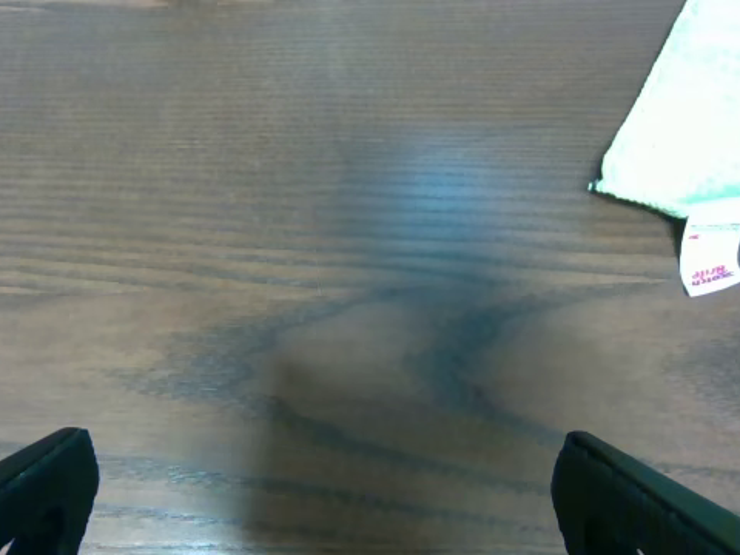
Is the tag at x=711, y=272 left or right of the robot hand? right
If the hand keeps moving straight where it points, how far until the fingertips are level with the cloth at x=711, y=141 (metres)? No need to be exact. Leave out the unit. 0.17
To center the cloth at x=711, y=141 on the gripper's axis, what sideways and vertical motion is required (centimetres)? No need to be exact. right 19; up 3
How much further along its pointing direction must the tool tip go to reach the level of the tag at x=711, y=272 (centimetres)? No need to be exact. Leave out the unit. 12
